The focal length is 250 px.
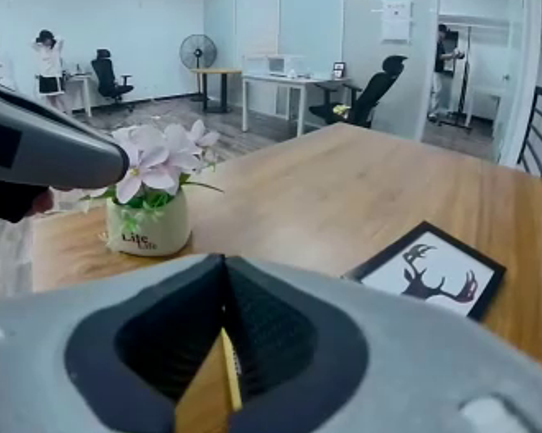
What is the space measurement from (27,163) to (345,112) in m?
2.640

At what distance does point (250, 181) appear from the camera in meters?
0.536

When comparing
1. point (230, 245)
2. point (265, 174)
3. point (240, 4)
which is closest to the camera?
point (230, 245)

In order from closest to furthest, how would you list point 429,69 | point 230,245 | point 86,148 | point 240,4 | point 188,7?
point 86,148 < point 230,245 < point 429,69 < point 240,4 < point 188,7

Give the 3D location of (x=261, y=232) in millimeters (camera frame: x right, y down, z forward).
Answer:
(-14, 25, 408)

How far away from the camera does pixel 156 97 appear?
4.365 meters

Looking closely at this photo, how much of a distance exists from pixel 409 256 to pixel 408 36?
9.921 feet

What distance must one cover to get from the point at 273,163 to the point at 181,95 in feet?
16.873

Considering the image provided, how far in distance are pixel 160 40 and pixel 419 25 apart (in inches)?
179.96

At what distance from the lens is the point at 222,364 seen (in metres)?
0.244

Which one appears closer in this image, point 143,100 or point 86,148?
point 86,148

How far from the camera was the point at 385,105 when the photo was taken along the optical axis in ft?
9.055

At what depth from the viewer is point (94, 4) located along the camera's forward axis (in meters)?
2.585

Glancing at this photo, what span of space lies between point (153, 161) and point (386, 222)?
386 mm

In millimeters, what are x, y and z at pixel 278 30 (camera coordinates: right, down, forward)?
(228, -2802, 3110)

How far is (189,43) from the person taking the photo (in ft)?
13.404

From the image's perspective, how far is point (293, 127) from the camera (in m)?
3.423

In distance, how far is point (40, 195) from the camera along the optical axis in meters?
0.114

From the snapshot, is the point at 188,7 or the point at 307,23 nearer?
the point at 307,23

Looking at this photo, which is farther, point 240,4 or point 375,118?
point 240,4

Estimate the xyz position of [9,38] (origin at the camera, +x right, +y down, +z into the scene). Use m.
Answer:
(-4.383, -2.644, 1.956)

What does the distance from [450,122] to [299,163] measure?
15.770 ft

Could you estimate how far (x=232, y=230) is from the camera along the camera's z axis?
15.92 inches
